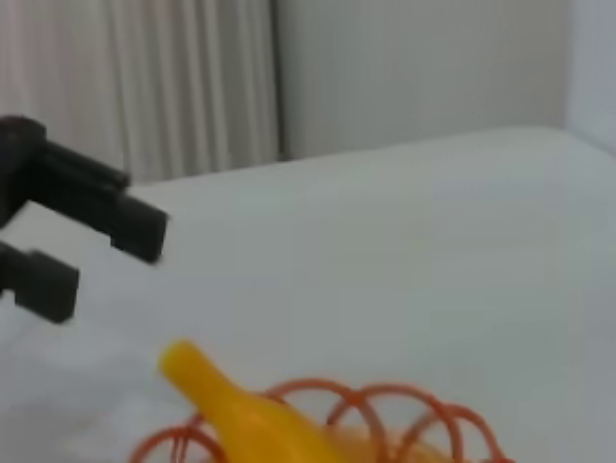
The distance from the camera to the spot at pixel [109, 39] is 1.697 m.
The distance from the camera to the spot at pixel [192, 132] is 1.816 m.
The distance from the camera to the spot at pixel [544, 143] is 0.806 m.
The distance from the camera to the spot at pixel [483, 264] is 0.636 m.
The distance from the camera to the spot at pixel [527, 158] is 0.781 m.
